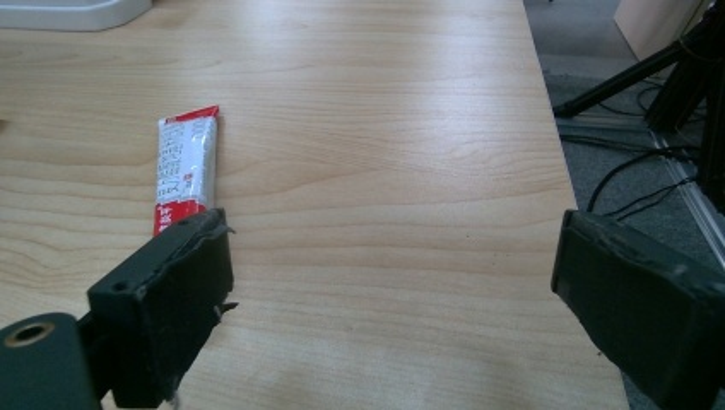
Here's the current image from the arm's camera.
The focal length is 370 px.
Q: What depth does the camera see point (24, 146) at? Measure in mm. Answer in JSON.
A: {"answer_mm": 203}
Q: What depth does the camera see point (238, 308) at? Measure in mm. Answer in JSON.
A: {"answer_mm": 131}
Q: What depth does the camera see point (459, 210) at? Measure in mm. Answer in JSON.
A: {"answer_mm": 157}
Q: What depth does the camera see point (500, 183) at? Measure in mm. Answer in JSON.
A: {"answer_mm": 166}
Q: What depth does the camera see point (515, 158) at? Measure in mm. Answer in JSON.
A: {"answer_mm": 177}
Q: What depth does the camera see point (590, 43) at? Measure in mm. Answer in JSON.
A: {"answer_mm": 1420}
